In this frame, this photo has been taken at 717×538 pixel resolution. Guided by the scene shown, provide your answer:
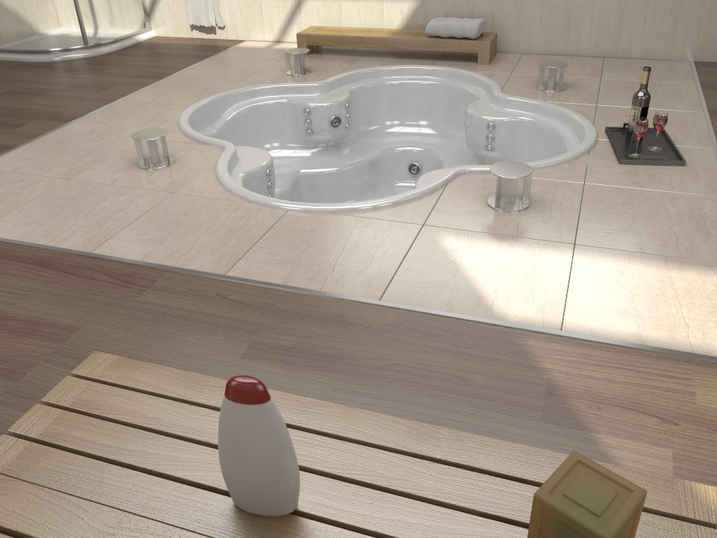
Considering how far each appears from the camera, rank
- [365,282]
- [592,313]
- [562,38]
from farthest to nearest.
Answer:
[562,38], [365,282], [592,313]

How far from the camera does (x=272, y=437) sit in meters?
1.00

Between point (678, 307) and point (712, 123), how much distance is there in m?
1.64

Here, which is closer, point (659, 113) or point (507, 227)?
point (507, 227)

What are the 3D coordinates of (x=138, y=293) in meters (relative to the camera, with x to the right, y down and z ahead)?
(-0.65, 0.07, 1.96)

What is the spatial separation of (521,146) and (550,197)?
3.57 feet

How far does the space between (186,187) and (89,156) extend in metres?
0.64

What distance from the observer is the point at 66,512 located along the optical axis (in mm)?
1019

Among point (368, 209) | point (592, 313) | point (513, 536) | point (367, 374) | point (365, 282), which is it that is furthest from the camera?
point (368, 209)

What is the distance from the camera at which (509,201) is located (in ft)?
7.66

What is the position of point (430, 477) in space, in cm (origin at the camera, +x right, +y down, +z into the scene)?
(12, 36, 115)

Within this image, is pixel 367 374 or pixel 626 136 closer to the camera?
pixel 367 374

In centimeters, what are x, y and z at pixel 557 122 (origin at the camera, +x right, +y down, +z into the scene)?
(98, -72, 325)

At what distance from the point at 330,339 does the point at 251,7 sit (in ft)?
12.2

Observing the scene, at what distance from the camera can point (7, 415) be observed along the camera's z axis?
153cm

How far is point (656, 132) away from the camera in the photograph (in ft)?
9.60

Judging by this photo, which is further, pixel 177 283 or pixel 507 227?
pixel 507 227

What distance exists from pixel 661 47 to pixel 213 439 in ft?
12.6

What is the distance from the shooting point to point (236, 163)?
2919 millimetres

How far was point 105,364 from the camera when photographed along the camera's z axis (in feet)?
4.77

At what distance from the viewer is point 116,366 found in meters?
1.45

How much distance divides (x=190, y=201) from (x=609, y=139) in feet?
5.88

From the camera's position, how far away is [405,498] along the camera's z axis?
3.66ft
